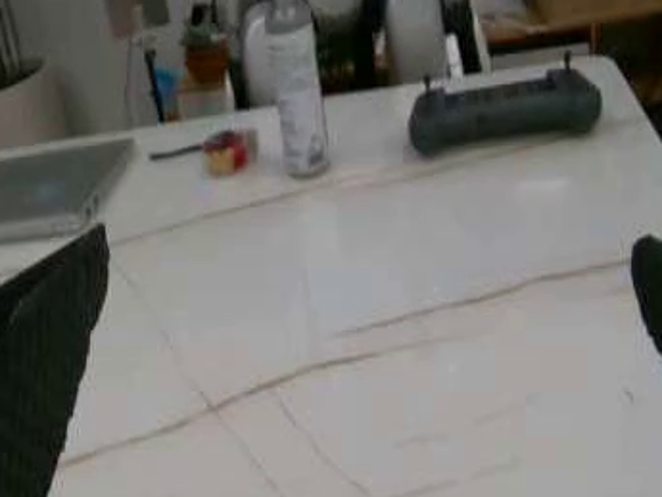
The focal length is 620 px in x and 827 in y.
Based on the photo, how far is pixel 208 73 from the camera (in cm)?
227.5

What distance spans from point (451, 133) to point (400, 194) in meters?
0.093

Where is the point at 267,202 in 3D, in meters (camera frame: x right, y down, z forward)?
(-0.076, -0.042, 0.735)

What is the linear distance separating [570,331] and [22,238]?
2.139ft

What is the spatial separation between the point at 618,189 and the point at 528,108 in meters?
0.130

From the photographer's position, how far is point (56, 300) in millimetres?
96

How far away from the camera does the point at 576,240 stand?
0.579 meters

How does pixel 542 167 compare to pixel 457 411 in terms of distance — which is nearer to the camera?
pixel 457 411

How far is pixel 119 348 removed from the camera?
1.930 ft

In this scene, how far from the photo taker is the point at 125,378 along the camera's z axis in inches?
21.80

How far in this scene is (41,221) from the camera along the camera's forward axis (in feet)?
2.524

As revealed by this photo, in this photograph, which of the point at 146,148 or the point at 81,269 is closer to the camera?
the point at 81,269

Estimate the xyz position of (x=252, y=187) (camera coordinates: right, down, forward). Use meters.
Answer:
(-0.098, -0.059, 0.768)

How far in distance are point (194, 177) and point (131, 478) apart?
40.2 cm

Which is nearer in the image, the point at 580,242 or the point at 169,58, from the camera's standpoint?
the point at 580,242

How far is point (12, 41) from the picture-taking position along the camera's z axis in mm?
2577

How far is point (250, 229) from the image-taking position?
2.292ft

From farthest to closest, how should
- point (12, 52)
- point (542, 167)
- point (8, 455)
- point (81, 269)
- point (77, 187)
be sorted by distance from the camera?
1. point (12, 52)
2. point (77, 187)
3. point (542, 167)
4. point (81, 269)
5. point (8, 455)

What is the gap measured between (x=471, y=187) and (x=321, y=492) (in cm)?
34.0

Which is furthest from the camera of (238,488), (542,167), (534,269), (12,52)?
(12,52)

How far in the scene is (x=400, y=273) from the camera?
23.32 inches

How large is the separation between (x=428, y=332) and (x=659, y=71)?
6.369 ft

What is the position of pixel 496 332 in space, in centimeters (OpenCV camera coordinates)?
(13.5, 5.1, 51.4)
